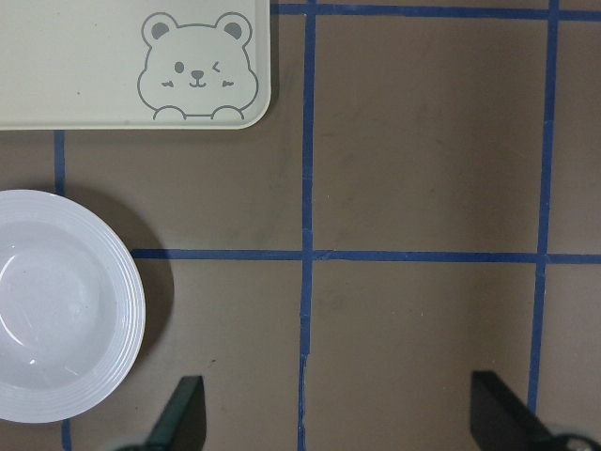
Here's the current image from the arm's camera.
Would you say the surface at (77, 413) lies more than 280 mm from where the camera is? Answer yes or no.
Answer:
yes
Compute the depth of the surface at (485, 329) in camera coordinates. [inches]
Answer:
17.3
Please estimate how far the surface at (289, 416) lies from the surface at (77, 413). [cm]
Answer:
20.5
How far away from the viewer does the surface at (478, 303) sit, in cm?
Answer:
43.8
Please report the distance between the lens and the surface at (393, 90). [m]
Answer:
0.421
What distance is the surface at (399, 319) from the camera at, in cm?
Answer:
43.8
